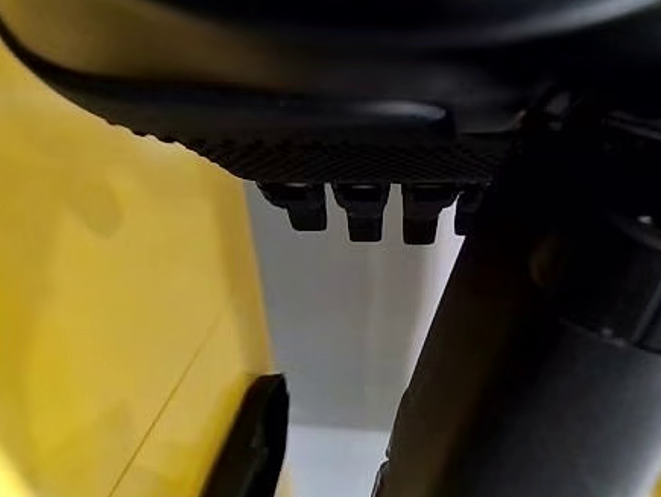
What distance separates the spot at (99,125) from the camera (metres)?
0.297 m
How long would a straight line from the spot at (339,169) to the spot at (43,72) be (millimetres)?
47 mm
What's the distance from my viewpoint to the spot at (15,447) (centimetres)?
25.3 cm
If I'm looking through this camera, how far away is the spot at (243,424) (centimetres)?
51.6 cm
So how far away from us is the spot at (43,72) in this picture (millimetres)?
72 mm
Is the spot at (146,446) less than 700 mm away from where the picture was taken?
yes
